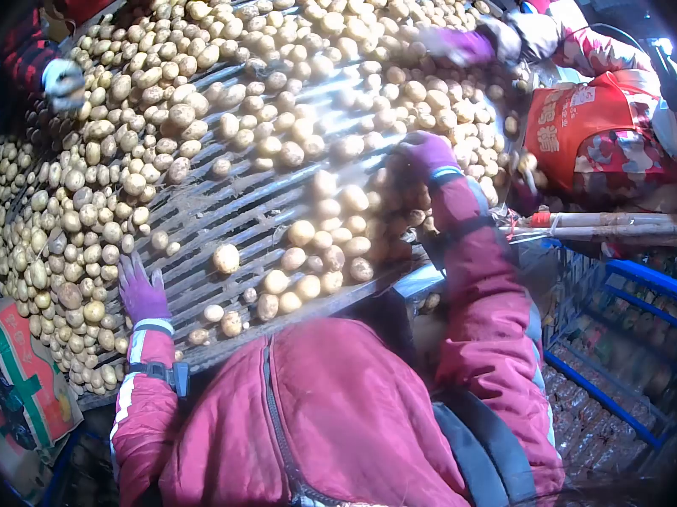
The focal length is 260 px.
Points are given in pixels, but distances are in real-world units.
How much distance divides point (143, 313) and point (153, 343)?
2.92 inches

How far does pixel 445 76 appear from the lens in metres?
0.47

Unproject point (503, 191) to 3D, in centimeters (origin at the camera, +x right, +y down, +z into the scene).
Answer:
(41.6, -15.7, 54.8)

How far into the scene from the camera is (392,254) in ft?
1.72

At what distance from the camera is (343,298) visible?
0.49m

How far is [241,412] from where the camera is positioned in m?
0.19

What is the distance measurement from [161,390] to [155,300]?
7.10 inches

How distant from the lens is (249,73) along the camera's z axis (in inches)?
15.21

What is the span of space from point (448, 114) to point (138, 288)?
72.3 cm

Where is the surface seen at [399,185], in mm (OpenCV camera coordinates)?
(120, -134, 490)

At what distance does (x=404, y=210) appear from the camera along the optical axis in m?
0.52

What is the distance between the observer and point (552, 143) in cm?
41.9

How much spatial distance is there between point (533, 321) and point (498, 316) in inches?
2.39

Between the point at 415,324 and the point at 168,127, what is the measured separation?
0.68 meters

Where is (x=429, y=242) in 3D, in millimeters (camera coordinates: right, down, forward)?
(148, -18, 408)

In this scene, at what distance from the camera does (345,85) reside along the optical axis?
442mm

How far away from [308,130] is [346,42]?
0.22 metres

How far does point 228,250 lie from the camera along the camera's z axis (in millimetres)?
442
